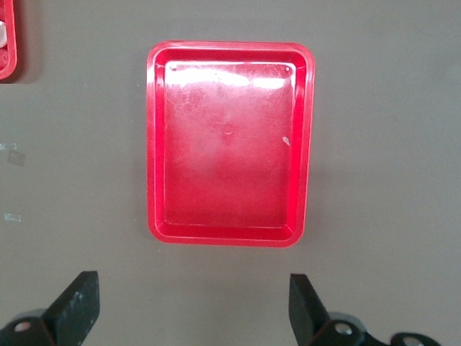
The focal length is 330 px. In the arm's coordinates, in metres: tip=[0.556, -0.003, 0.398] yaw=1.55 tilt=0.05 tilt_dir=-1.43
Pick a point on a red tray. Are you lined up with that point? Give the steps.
Red tray: pixel (230, 140)
Spot straight below the gripper: (222, 168)
Error right in the picture: about 0.015 m
Error up in the picture: about 0.047 m
Picture right, in the arm's axes = (cos(yaw), sin(yaw)) = (cos(1.55), sin(1.55)) = (0.021, 1.000)
Picture up, in the arm's axes = (-sin(yaw), cos(yaw)) = (-1.000, 0.021)
Move = error right * picture right + error up * picture up = 0.015 * (0.021, 1.000) + 0.047 * (-1.000, 0.021) = (-0.047, 0.016) m
Goal = tip + move = (0.556, -0.003) + (-0.047, 0.016) = (0.509, 0.013) m
Length of the move = sqrt((-0.047)^2 + 0.016^2) = 0.050 m
Lined up (within 0.02 m)? 0.050 >= 0.02, so no
